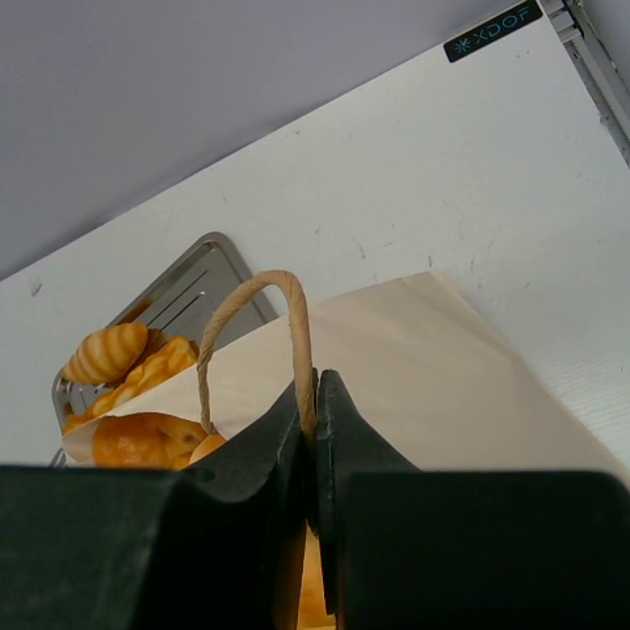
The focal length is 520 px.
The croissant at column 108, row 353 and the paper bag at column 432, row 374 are 42 centimeters apart.
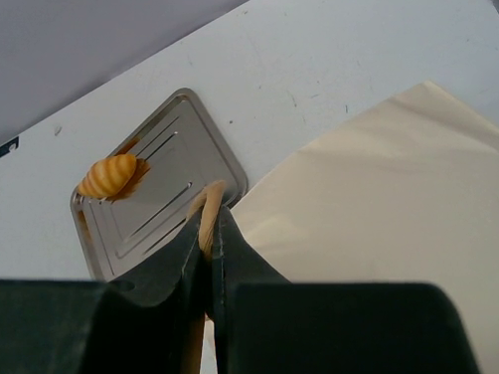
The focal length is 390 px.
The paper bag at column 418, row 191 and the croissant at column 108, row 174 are 51 centimeters apart.
